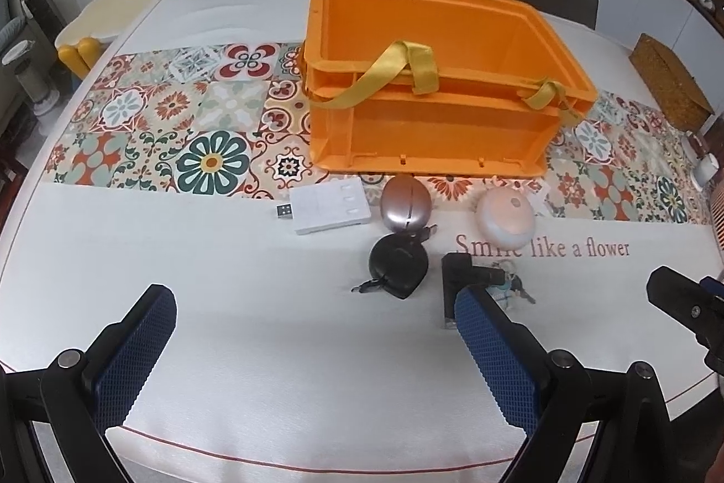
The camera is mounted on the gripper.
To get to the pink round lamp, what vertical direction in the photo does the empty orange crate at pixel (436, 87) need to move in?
Down.
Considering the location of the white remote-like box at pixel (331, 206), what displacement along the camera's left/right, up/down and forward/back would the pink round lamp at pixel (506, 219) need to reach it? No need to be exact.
18 centimetres to the left / 1 centimetre up / 3 centimetres forward.
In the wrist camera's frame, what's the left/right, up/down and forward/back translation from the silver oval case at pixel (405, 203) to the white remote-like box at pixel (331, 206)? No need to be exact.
7 centimetres to the left / 0 centimetres down / 2 centimetres forward.
